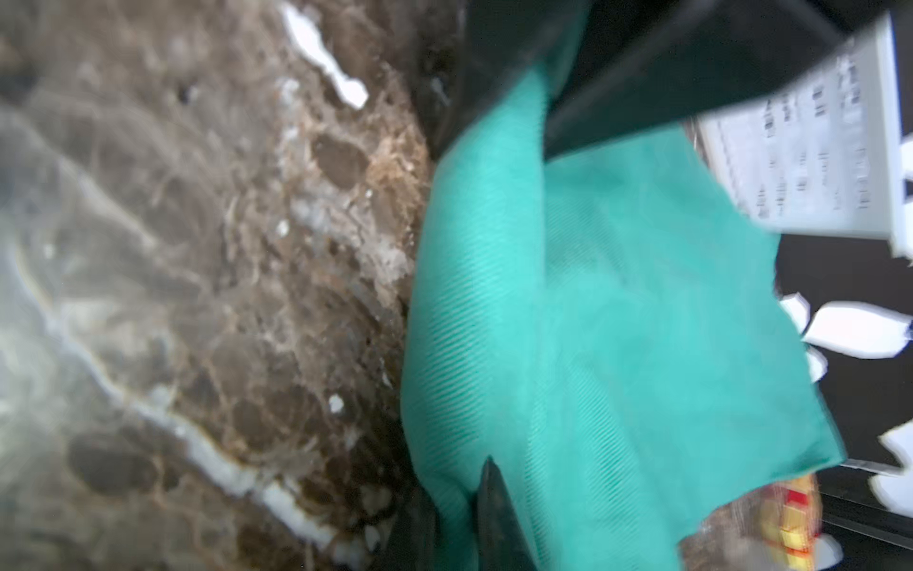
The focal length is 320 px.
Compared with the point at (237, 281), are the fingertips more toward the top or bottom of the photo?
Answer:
bottom
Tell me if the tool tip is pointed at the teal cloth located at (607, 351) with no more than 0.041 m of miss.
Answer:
no
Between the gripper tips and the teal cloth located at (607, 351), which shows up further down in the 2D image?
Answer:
the gripper tips
